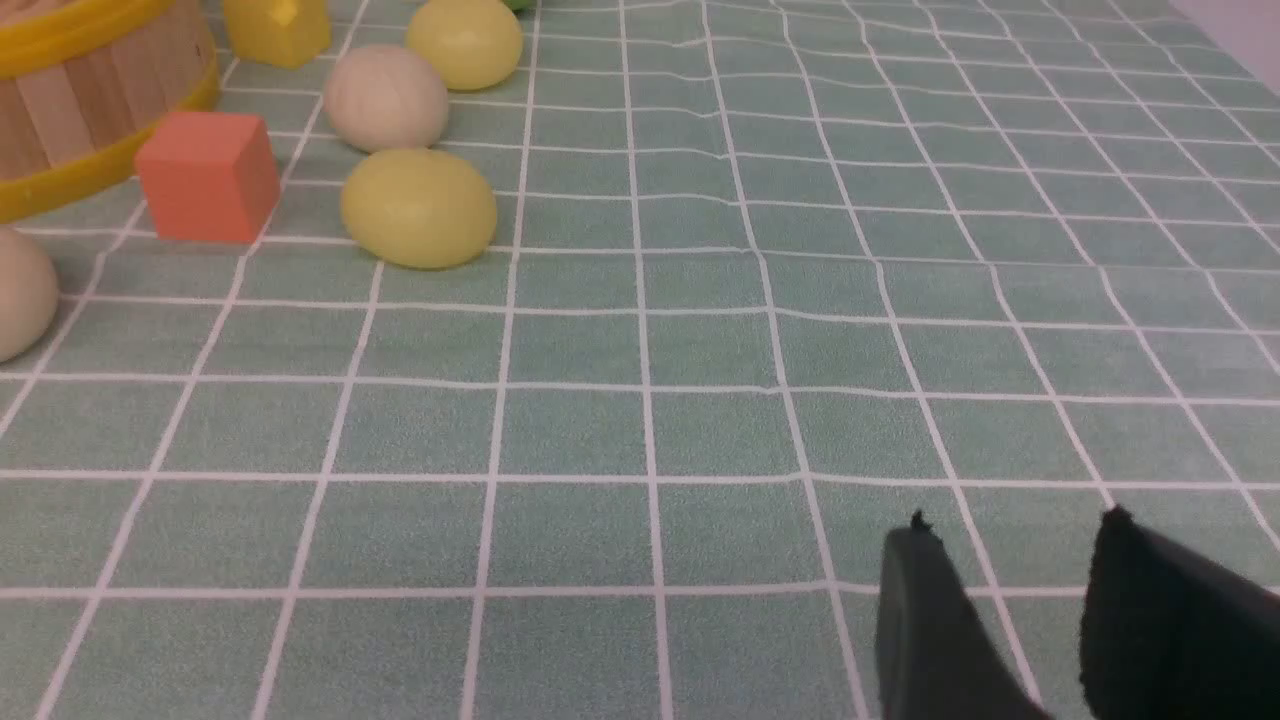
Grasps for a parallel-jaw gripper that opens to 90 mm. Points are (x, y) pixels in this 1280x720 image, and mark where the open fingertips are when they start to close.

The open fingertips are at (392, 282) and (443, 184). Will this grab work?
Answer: Yes

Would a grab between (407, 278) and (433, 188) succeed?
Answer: Yes

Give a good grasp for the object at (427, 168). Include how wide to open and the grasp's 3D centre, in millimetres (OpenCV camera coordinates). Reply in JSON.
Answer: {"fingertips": [[330, 215], [510, 248]], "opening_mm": 72, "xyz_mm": [-91, -55, 346]}

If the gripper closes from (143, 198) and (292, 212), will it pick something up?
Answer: Yes

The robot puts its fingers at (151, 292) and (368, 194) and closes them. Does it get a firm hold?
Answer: No

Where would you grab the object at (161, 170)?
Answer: [[102, 246], [321, 161]]

